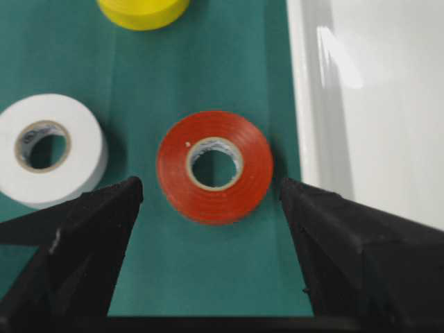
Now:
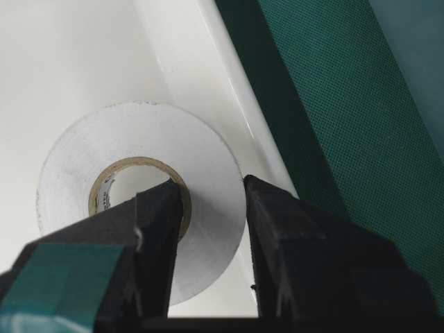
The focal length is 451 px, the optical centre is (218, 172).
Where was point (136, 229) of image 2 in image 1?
on the gripper
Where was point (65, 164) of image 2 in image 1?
out of view
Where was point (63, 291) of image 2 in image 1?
on the gripper
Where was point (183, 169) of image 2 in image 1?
out of view
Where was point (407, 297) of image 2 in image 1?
on the gripper
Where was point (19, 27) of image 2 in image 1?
out of view
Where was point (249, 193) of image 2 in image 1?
on the gripper
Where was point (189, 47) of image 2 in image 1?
out of view
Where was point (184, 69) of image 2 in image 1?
out of view
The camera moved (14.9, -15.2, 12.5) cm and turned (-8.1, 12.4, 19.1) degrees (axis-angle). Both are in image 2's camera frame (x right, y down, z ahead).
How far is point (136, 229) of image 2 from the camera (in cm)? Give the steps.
Same point in image 1: it moves with the camera, so can't triangulate
Depth by eye ≈ 9.8 cm
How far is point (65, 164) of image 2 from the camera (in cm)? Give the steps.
Same point in image 1: out of view, so can't triangulate
Depth by eye ≈ 15.1 cm
